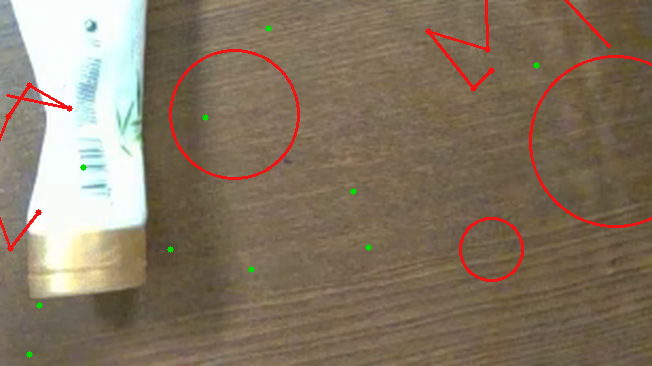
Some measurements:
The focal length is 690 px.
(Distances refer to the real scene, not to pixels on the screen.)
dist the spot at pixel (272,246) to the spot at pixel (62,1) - 0.146 metres.
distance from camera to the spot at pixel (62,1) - 0.305 metres.
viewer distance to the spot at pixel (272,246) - 0.343 metres.
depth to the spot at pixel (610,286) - 0.350 metres.
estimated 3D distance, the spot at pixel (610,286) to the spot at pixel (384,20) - 0.182 metres.
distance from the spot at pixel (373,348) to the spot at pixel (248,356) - 0.062 metres.
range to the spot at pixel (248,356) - 0.344 metres.
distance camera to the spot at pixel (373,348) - 0.346 metres.
